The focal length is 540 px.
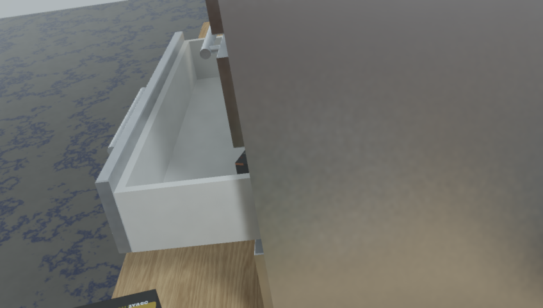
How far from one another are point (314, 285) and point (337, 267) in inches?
1.13

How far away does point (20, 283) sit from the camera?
1651mm

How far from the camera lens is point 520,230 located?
453 mm

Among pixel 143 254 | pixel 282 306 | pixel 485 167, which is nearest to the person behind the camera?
pixel 485 167

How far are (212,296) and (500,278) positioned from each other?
0.289m

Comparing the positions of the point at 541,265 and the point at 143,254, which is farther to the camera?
the point at 143,254

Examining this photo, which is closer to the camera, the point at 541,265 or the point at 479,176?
the point at 479,176

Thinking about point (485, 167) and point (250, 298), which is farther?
point (250, 298)

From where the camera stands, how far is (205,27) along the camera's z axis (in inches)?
59.62

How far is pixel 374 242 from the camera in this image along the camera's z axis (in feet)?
1.509

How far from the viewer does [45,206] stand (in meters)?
2.028

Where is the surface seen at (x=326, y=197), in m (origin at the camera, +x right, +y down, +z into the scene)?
(0.044, 0.035, 0.438)

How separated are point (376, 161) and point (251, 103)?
10.7cm

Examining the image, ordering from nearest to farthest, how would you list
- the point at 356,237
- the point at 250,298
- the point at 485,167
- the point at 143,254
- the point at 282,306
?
the point at 485,167, the point at 356,237, the point at 282,306, the point at 250,298, the point at 143,254

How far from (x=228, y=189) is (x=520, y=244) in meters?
0.252

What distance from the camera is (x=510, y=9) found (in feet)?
1.192

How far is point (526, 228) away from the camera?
452mm

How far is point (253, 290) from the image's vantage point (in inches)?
22.92

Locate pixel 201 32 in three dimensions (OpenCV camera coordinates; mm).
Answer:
(-190, -329, 1475)

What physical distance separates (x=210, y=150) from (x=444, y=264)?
0.295 meters

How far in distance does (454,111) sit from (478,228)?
11.2 cm

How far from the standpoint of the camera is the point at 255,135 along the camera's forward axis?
0.410 m

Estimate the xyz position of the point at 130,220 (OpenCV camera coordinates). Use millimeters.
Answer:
(-124, 58, 476)
